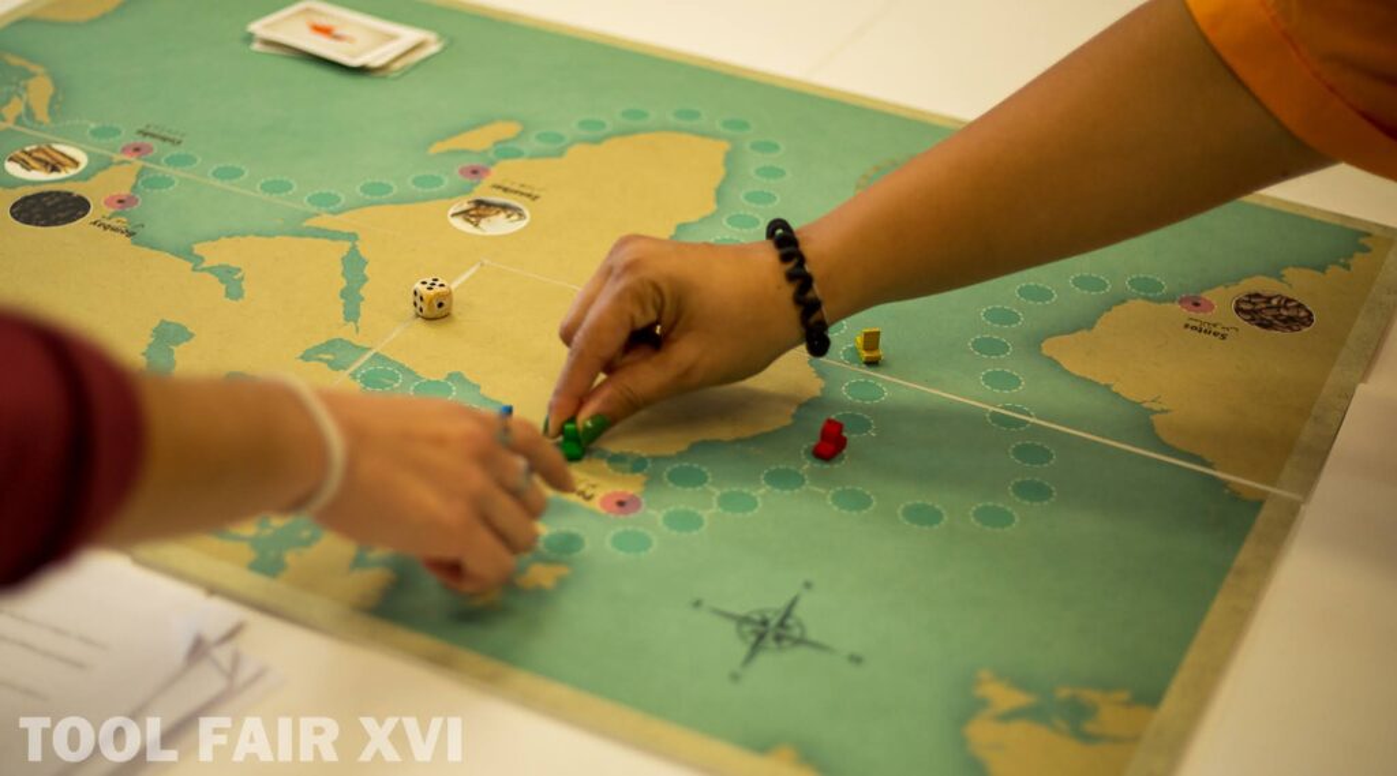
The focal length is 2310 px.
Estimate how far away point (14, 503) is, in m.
0.78
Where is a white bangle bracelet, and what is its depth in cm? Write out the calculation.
Location: (326, 438)
Opposite edges: (298, 377), (329, 502)
Size in the image = √((329 − 298)² + (502 − 377)²) = 129 px
Real size ≈ 5.0 cm
Distance from the camera = focal length × real size / size in the image = 2310 × 5.0 / 129 = 89.5 cm
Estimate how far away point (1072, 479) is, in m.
1.12
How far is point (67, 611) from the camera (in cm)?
100.9
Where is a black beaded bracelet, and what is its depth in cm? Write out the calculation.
Location: (801, 287)
Opposite edges: (776, 218), (823, 355)
Size in the image = √((823 − 776)² + (355 − 218)²) = 145 px
Real size ≈ 7.0 cm
Distance from the camera = focal length × real size / size in the image = 2310 × 7.0 / 145 = 111.5 cm
